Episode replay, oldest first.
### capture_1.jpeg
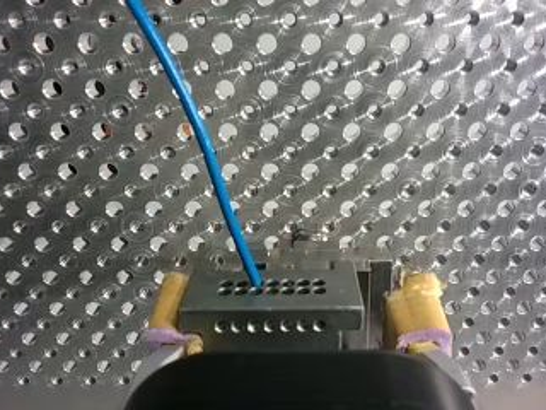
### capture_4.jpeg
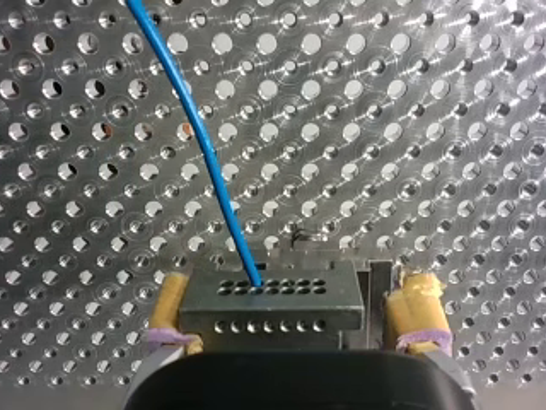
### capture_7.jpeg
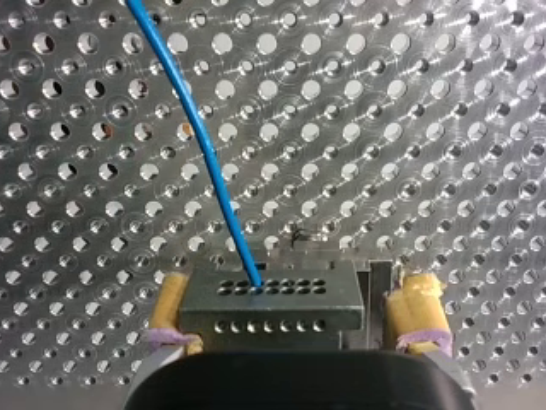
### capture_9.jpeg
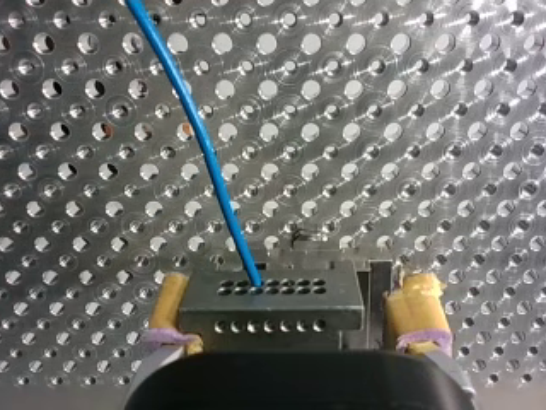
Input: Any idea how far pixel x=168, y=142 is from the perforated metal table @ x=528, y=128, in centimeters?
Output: 18.4 centimetres.
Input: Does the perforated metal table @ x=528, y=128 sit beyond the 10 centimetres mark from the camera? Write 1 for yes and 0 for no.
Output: 1
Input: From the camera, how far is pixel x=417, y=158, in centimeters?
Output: 26.5 centimetres.
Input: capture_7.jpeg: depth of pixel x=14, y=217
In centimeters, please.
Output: 27.8 centimetres.
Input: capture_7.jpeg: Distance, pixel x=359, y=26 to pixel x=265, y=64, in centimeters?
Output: 4.7 centimetres.
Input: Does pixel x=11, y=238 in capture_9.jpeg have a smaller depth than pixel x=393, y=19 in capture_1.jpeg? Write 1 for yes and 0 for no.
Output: 0
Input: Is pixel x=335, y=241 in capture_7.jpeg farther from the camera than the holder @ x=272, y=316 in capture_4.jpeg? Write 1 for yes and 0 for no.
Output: 1
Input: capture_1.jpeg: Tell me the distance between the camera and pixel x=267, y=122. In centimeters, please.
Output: 25.8 centimetres.
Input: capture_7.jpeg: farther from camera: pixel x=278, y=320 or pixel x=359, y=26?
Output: Pixel x=359, y=26.
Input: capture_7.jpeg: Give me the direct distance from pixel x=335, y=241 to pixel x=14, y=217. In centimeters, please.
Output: 17.2 centimetres.
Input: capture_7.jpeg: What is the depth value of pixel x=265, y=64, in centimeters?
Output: 24.8 centimetres.
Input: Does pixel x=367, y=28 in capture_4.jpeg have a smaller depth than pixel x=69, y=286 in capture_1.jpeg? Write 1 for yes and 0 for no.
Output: 1
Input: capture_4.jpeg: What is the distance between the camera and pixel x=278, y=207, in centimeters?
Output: 27.5 centimetres.
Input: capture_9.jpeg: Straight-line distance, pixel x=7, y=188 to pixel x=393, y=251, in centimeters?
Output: 20.8 centimetres.
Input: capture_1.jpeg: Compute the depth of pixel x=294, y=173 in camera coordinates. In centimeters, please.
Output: 26.8 centimetres.
